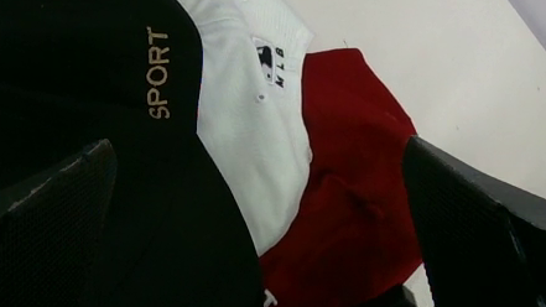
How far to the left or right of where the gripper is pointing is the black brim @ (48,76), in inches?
Best guess: 4.1 in left.

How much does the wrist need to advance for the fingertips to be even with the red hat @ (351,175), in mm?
About 84 mm along the axis.

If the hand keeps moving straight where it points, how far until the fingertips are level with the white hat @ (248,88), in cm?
Close to 9.5 cm.

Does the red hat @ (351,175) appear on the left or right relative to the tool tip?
My answer: right.

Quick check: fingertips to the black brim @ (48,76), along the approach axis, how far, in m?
0.077 m in the pointing direction.

